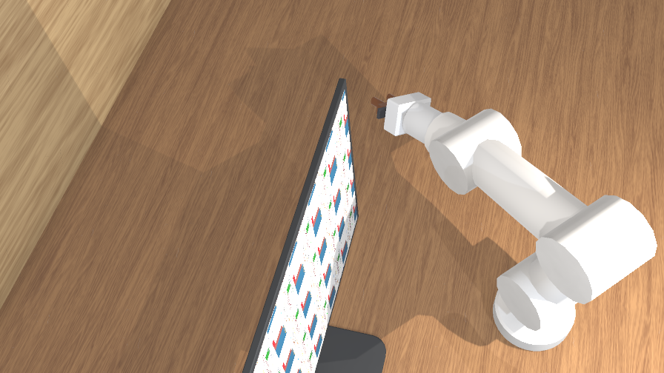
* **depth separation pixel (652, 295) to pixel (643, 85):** 8.6 inches
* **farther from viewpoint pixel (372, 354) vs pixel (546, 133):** pixel (546, 133)
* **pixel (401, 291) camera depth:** 43.5 inches
